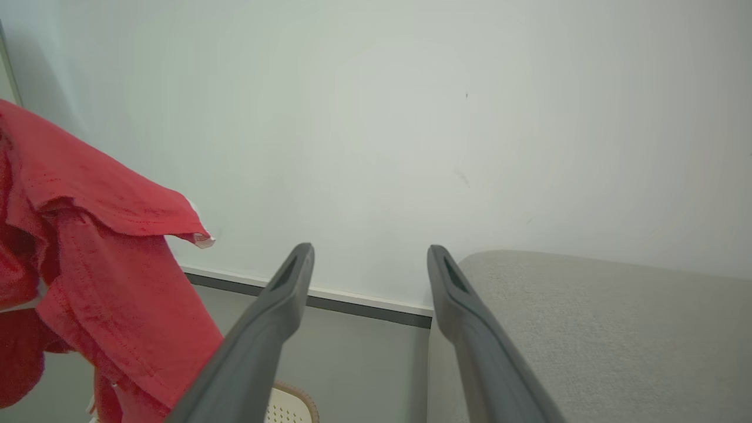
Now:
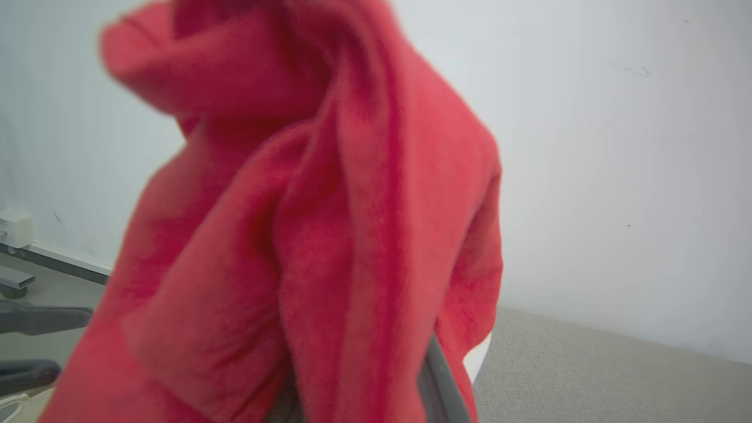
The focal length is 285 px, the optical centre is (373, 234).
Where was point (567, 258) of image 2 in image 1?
[670, 191]
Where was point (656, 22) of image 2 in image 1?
out of view
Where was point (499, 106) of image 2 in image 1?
[576, 27]
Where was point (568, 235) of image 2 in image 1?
[669, 165]
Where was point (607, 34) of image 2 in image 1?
out of view
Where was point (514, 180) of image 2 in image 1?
[601, 110]
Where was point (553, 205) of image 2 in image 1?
[649, 132]
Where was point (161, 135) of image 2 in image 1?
[223, 130]
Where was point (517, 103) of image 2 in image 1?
[597, 21]
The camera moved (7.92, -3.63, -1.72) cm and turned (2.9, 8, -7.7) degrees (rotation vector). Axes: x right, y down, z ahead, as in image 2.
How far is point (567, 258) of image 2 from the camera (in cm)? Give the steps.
Match in image 1: (670, 191)
Lens distortion: too large to triangulate
Depth by eye ≈ 64.0 cm
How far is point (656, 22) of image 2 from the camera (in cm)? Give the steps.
Match in image 1: out of view, so can't triangulate
Depth by eye ≈ 46.1 cm
